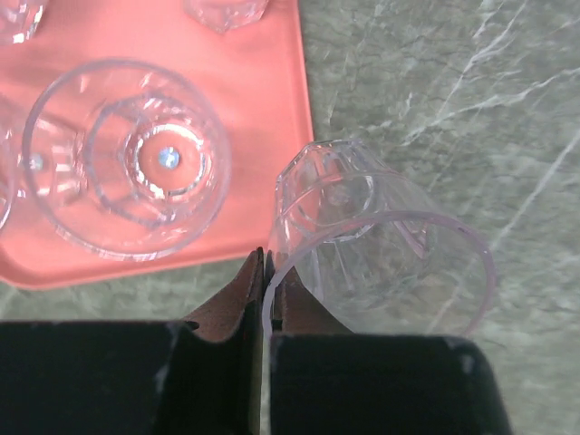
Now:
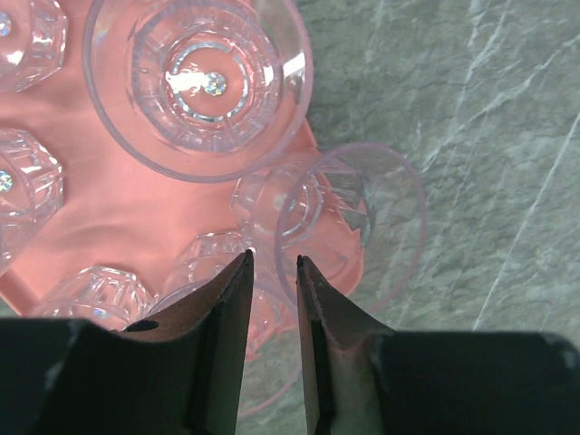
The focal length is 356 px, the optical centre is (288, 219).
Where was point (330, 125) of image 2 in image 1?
[323, 62]
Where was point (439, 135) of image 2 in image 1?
[427, 114]
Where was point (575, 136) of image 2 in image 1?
[560, 168]
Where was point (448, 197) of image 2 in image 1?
[423, 182]
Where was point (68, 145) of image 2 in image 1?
out of view
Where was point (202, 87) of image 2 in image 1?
moved
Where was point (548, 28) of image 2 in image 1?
[551, 50]
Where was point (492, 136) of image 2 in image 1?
[479, 135]
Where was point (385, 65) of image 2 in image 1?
[391, 25]
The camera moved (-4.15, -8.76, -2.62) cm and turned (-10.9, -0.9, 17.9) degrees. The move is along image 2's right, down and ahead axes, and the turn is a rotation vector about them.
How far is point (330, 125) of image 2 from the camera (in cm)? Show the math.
In image 1: (323, 62)
Lens distortion: small
Without the rotation = (323, 62) rotated by (10.9, 0.9, -17.9) degrees = (266, -31)
Shift in y = -31 − 125 = -156 px
Pixels from centre = -31 − 219 = -250 px
Depth = (focal length × move down − pixels from centre × move ahead) / shift = (356 × (-8.76) − (-250) × (-2.62)) / (-156) = (-3118.56 − 655) / (-156) = -3773.56 / (-156) = 24.2 cm
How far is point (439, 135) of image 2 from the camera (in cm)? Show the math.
In image 1: (427, 114)
Lens distortion: small
Without the rotation = (427, 114) rotated by (10.9, 0.9, -17.9) degrees = (392, -9)
Shift in y = -9 − 135 = -144 px
Pixels from centre = -9 − 219 = -228 px
Depth = (focal length × move down − pixels from centre × move ahead) / shift = (356 × (-8.76) − (-228) × (-2.62)) / (-144) = (-3118.56 − 597.36) / (-144) = -3715.92 / (-144) = 25.8 cm
